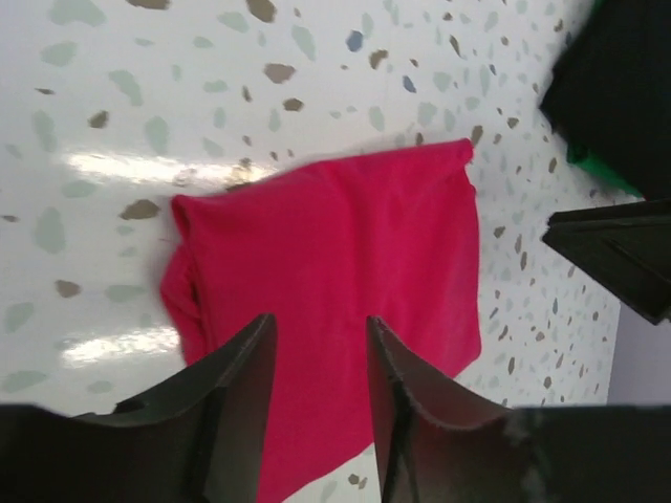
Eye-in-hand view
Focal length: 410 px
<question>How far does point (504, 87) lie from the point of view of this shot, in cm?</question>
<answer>38.1 centimeters.</answer>
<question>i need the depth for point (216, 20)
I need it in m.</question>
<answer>0.225 meters.</answer>
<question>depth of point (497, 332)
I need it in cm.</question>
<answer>43.3 centimeters.</answer>
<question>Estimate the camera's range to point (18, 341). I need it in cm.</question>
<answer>19.2 centimeters.</answer>
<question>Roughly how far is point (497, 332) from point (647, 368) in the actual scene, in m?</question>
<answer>0.381 meters.</answer>
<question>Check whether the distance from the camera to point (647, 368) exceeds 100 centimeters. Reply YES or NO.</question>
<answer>NO.</answer>
